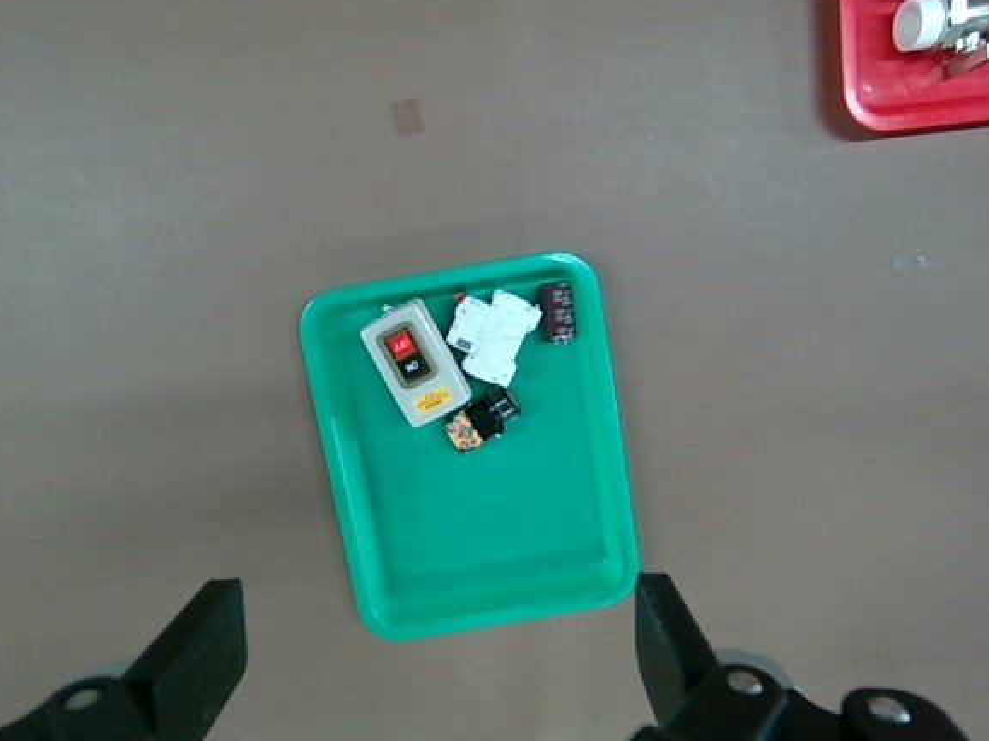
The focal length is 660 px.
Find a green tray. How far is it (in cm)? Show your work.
Position in the image: (516, 528)
Edges: (442, 270), (503, 621)
Size in pixels = √((503 - 442)² + (621 - 270)²) = 356 px
Physical size ≈ 33.0 cm
Depth = focal length · physical size / size in pixels = 660 · 33.0 / 356 = 61.2 cm
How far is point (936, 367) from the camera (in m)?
0.616
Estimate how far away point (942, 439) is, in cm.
62.6
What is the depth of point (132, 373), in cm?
60.3
